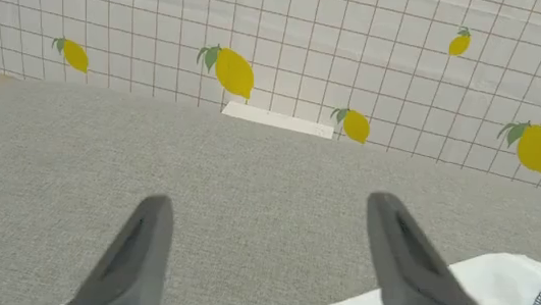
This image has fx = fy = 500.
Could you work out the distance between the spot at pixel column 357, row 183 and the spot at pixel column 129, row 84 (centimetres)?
Approximately 75.6 cm
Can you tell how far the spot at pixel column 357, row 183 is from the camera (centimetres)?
Approximately 40.4 cm
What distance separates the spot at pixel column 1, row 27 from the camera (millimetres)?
Approximately 1043 mm
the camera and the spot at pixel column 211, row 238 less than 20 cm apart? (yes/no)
No
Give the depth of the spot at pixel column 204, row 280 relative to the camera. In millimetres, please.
Approximately 280 mm
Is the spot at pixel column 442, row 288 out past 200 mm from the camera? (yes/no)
No
